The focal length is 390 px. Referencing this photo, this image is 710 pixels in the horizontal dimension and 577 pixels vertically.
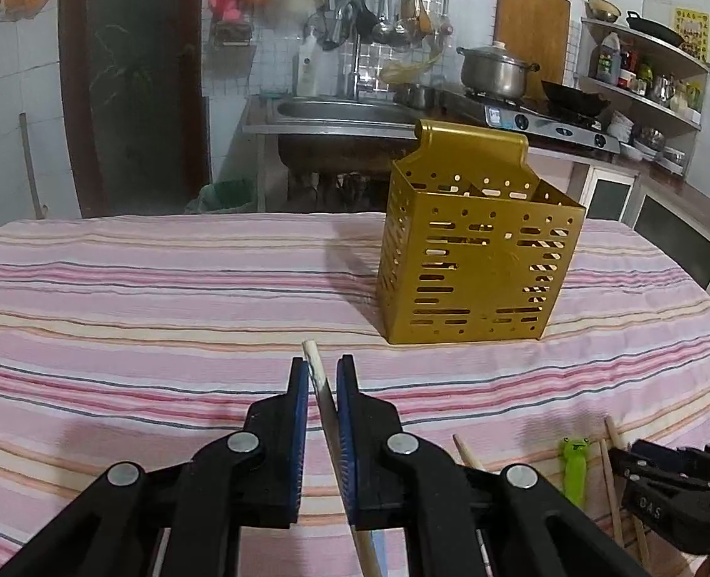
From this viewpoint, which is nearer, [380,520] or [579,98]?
[380,520]

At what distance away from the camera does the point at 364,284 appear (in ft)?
1.205

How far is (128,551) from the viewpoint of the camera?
1.70 inches

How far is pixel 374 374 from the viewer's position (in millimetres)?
275

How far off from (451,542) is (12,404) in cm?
29.7

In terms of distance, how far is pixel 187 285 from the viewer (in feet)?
1.082

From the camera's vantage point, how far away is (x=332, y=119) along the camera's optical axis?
3.165ft

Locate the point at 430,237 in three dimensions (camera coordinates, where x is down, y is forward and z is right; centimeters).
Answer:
(-3.5, 26.2, 5.2)

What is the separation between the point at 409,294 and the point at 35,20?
70.41 inches

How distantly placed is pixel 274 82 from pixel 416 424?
141.9 cm

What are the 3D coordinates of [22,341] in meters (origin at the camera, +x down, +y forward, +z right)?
(0.048, 0.233, -0.276)

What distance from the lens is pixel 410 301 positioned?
289 millimetres

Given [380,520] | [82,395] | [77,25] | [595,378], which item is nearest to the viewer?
[380,520]

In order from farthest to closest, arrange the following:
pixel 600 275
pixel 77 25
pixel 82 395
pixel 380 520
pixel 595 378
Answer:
pixel 77 25 → pixel 600 275 → pixel 595 378 → pixel 82 395 → pixel 380 520

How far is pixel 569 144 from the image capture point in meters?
1.197

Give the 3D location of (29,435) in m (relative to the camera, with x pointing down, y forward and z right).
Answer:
(0.102, 0.174, -0.213)

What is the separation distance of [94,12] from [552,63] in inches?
79.31

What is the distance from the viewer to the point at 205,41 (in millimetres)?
1148

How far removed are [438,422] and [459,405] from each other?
0.076 feet

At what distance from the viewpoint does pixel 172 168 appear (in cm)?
144.0

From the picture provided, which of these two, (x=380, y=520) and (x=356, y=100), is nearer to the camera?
(x=380, y=520)

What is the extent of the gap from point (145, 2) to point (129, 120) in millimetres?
508

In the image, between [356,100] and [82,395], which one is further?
[356,100]
